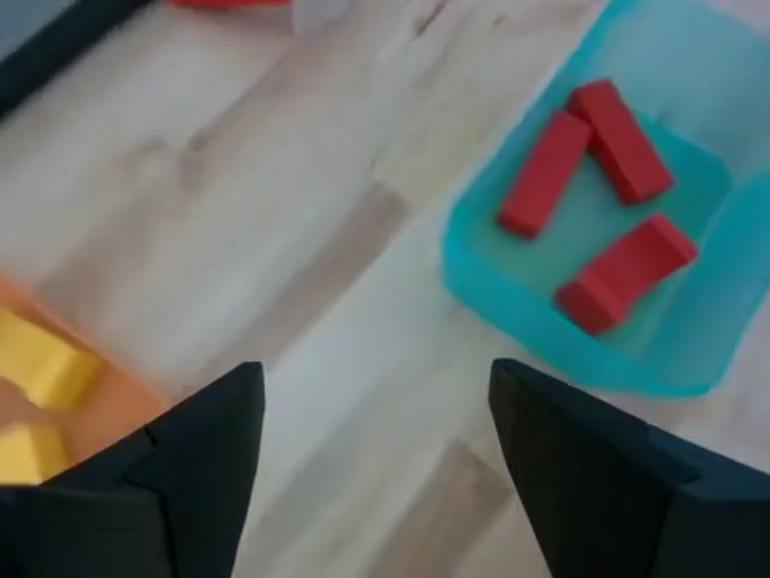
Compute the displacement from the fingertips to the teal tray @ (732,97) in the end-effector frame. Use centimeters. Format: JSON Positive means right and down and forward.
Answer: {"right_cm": 20.8, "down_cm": -6.1, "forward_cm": 20.4}
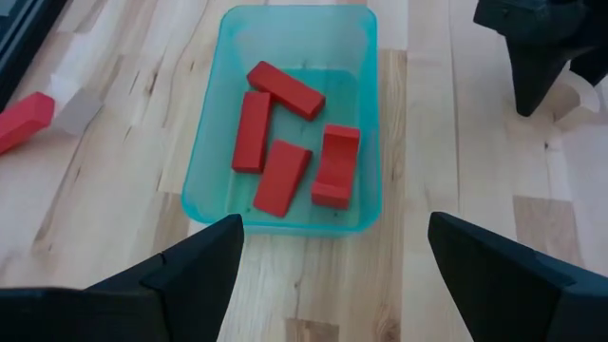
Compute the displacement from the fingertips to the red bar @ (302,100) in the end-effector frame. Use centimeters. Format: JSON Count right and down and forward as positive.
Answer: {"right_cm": -1.5, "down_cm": -2.3, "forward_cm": 18.7}
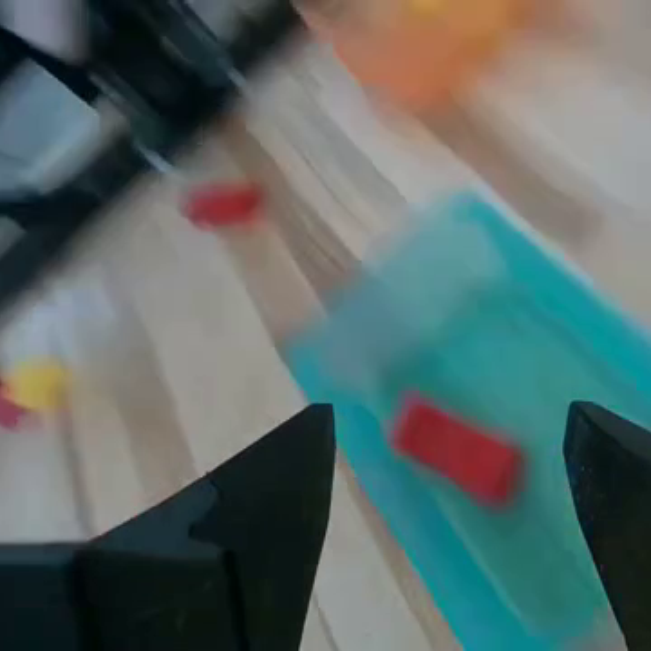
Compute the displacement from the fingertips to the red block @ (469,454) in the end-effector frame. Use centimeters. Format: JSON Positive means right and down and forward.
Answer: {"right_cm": 2.2, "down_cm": 9.9, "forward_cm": 14.4}
